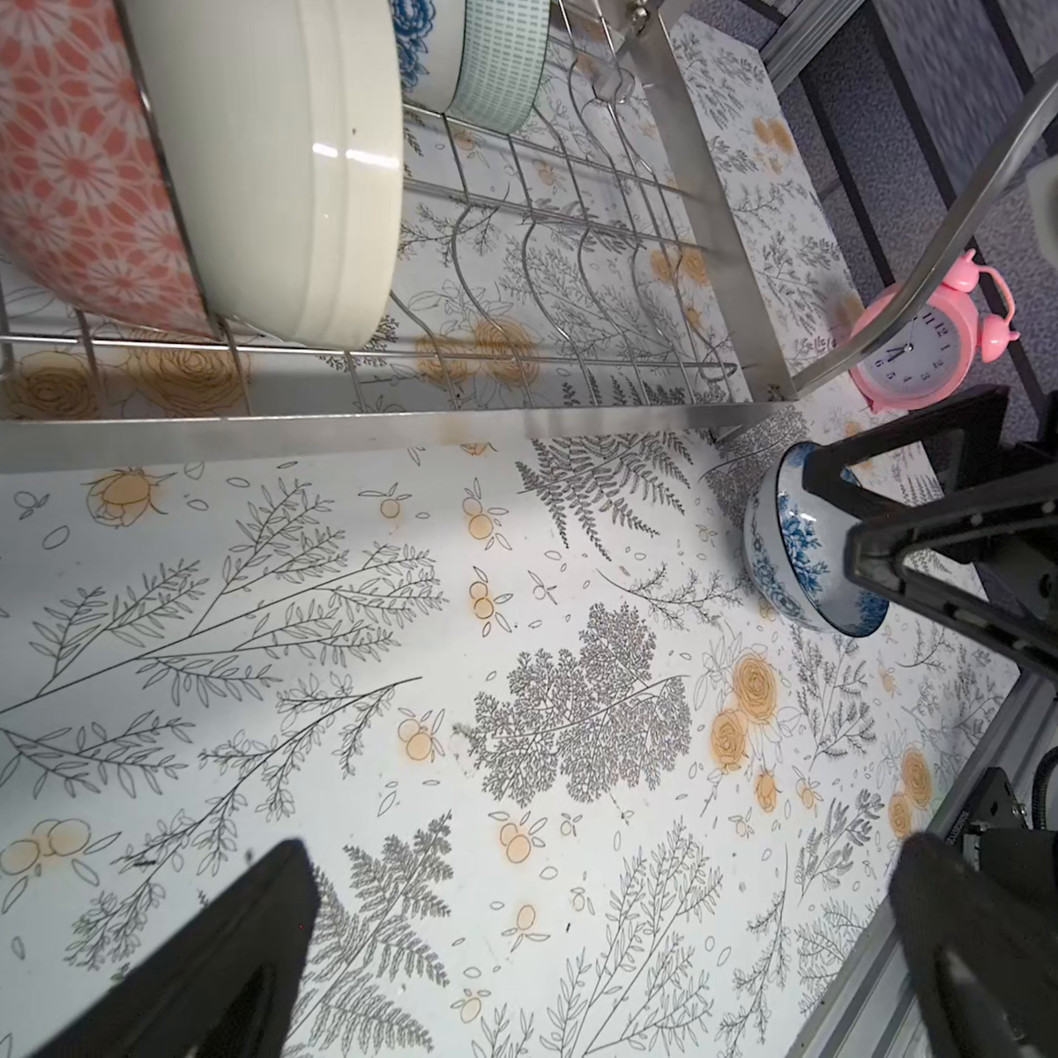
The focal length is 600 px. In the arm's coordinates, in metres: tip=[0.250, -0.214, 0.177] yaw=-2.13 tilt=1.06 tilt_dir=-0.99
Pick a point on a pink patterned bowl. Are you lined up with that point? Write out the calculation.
Pink patterned bowl: pixel (47, 167)
Spot straight below the gripper: (332, 847)
Offset right in the picture ≈ -0.108 m
Offset up in the picture ≈ 0.122 m
Picture right, in the arm's axes = (cos(yaw), sin(yaw)) = (cos(-2.13), sin(-2.13)) = (-0.531, -0.848)
Picture up, in the arm's axes = (-sin(yaw), cos(yaw)) = (0.848, -0.531)
Move = offset right · picture right + offset up · picture up = -0.108 · (-0.531, -0.848) + 0.122 · (0.848, -0.531) = (0.161, 0.027) m
New position = tip + move = (0.250, -0.214) + (0.161, 0.027) = (0.411, -0.187) m
Length of the move = √(0.161² + 0.027²) = 0.163 m
Lined up (within 0.02 m)? 0.163 ≥ 0.02, so no
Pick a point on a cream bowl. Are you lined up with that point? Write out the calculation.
Cream bowl: pixel (293, 167)
Spot straight below the gripper: (332, 847)
Offset right in the picture ≈ -0.066 m
Offset up in the picture ≈ 0.144 m
Picture right, in the arm's axes = (cos(yaw), sin(yaw)) = (cos(-2.13), sin(-2.13)) = (-0.531, -0.848)
Picture up, in the arm's axes = (-sin(yaw), cos(yaw)) = (0.848, -0.531)
Move = offset right · picture right + offset up · picture up = -0.066 · (-0.531, -0.848) + 0.144 · (0.848, -0.531) = (0.157, -0.020) m
New position = tip + move = (0.250, -0.214) + (0.157, -0.020) = (0.407, -0.234) m
Length of the move = √(0.157² + (-0.020)²) = 0.158 m
Lined up (within 0.02 m)? 0.158 ≥ 0.02, so no
